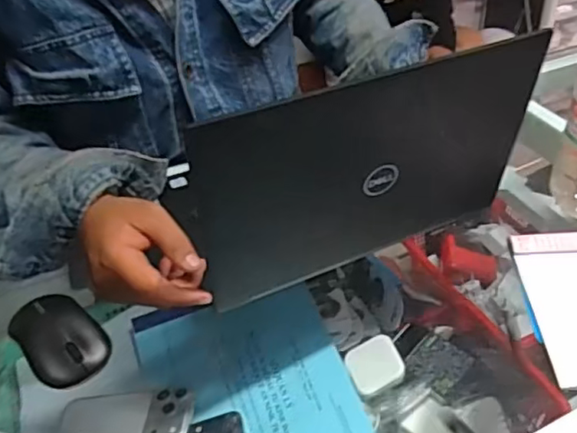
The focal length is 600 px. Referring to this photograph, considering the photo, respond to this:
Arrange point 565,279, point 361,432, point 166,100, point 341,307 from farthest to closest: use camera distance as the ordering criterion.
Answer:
point 341,307 → point 166,100 → point 361,432 → point 565,279

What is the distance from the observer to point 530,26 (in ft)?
6.495

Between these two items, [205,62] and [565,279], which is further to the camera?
[205,62]

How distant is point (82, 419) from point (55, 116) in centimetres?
32.0

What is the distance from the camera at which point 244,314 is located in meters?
0.726

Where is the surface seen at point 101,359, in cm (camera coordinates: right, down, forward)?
(-14.5, 11.3, 49.0)

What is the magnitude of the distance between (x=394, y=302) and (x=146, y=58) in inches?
15.64

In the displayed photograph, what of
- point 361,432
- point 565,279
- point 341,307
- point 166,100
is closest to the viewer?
point 565,279

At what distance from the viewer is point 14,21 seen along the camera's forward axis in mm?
573

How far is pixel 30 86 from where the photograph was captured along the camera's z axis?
609 millimetres

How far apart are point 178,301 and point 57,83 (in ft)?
0.873

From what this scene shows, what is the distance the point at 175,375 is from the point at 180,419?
0.226 feet

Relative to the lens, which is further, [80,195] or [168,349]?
[168,349]

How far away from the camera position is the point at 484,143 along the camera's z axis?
1.767 feet

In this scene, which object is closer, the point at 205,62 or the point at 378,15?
the point at 205,62

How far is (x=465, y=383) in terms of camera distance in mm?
653

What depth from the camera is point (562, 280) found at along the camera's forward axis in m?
0.517

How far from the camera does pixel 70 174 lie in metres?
0.548

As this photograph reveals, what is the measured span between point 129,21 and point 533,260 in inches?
17.69

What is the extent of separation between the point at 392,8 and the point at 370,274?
4.035 feet

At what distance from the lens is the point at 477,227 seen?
92.2 centimetres

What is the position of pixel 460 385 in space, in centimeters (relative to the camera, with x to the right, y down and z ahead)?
(19.1, 18.8, 65.1)

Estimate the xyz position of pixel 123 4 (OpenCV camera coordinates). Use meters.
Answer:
(-0.155, -0.202, 0.594)
